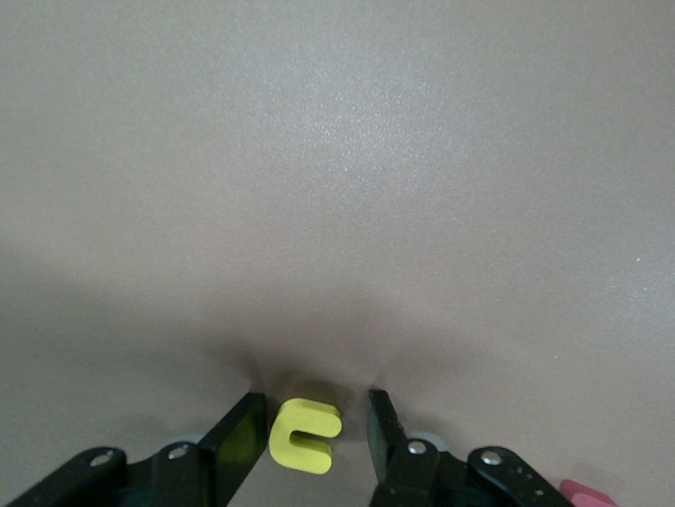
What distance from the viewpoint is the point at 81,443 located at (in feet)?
0.489

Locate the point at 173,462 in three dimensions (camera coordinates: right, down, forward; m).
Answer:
(-0.045, 0.055, 0.109)

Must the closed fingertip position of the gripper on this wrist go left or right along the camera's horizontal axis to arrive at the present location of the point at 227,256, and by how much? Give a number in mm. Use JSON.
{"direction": "left", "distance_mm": 30}

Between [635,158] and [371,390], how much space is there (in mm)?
130

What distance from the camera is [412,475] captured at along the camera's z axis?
9.9cm

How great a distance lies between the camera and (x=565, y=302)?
0.152m

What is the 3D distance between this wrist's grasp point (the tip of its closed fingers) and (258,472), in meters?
0.030

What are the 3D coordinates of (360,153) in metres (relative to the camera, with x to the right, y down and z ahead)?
(0.007, -0.037, 0.146)

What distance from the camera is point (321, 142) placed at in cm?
14.5

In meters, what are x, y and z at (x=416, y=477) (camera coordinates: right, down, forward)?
(0.018, 0.053, 0.098)

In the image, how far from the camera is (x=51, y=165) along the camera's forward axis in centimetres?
14.2

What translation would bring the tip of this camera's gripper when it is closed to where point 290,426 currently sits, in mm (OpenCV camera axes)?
(-7, -4, -22)

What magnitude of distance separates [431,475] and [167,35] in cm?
16.0

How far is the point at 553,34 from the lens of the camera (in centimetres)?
14.5

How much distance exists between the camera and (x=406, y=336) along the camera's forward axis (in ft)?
0.495

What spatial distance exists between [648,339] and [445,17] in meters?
0.141

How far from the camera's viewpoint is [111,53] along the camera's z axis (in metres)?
0.140

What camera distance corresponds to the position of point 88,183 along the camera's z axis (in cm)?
14.2

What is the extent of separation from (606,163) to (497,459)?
11.3 centimetres
